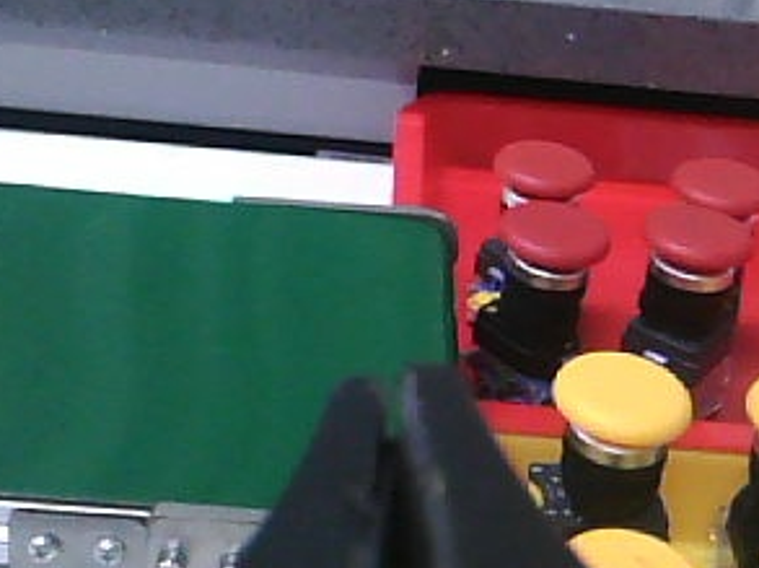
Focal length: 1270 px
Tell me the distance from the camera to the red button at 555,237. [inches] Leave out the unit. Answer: 16.7
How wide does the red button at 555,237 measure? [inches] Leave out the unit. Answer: 1.4
